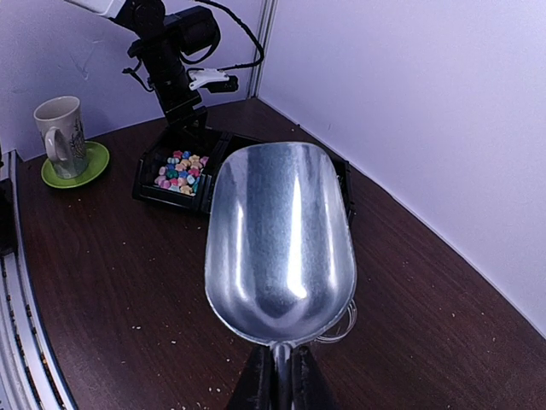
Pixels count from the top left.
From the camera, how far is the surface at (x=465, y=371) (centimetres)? about 35.2 centimetres
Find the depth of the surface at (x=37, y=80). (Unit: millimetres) about 446 millimetres
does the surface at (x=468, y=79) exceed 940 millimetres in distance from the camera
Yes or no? no
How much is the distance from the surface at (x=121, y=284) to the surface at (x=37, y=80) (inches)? about 19.7 inches
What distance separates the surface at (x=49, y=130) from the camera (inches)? about 14.3 inches
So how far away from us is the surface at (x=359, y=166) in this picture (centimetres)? about 71.4 centimetres
